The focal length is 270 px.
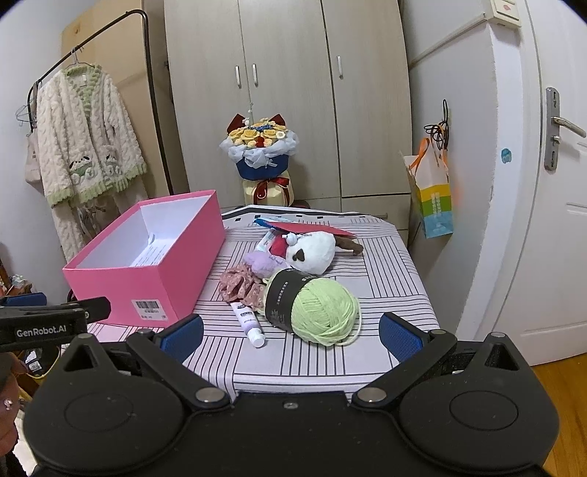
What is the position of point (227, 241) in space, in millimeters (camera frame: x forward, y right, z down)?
(589, -137, -26)

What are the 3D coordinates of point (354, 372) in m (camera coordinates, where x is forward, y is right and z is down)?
(0.278, 0.072, 0.132)

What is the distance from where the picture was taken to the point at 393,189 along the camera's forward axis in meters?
1.203

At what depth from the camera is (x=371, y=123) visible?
105.8 centimetres

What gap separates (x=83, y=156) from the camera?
86.2cm

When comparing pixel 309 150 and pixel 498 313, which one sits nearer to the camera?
pixel 498 313

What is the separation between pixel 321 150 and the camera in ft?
3.709

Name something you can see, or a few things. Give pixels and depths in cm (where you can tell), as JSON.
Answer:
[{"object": "tabletop", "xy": [385, 290], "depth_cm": 40.4}, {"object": "colourful paper gift bag", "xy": [431, 196], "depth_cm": 74.7}, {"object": "white door", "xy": [561, 206]}, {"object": "white squeeze tube", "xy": [248, 319], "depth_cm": 34.7}, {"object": "black paper band", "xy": [285, 298]}, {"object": "crumpled pink floral fabric scrunchie", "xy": [242, 286], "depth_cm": 37.8}]

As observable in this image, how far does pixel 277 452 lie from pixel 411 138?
4.276ft

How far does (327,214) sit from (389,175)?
62.9 cm

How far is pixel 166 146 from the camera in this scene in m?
1.255

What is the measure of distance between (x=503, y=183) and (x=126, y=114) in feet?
5.038

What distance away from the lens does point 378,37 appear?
0.856 meters

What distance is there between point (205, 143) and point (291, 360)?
43.08 inches

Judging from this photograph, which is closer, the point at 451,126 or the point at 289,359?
the point at 289,359

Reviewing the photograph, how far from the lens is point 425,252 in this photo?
1114 millimetres

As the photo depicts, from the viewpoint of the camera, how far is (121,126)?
103.2cm

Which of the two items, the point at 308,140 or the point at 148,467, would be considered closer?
the point at 148,467
